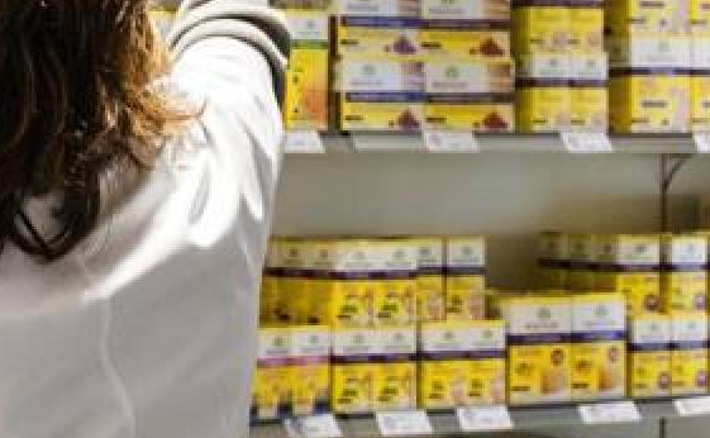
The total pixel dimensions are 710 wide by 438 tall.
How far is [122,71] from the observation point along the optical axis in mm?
1932

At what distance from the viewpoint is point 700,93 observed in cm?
453

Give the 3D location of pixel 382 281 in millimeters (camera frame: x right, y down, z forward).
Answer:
(59, 132, 4185)

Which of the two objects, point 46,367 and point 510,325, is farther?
point 510,325

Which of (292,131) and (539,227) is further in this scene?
(539,227)

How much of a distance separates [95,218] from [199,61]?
33cm

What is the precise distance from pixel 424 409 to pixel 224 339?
2253 mm

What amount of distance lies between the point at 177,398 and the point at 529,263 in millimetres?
3028

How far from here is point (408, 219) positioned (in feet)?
15.7

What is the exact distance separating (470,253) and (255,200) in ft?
7.52

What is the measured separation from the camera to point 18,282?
187cm

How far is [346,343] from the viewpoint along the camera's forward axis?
4127 millimetres

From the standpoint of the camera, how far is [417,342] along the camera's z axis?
4206 millimetres

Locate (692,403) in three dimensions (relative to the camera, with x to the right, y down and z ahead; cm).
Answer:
(76, 41, 450)

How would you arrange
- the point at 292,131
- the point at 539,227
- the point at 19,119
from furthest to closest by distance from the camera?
the point at 539,227, the point at 292,131, the point at 19,119

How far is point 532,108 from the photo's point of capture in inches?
172

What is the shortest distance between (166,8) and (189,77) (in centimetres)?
211

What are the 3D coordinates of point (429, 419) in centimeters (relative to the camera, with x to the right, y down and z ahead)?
(16, 42, 418)

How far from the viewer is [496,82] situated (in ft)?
14.2

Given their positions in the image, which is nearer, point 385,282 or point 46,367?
point 46,367

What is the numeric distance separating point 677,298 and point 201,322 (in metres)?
2.71

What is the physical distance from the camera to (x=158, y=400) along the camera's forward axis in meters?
1.94

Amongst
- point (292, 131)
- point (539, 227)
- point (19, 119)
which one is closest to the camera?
point (19, 119)
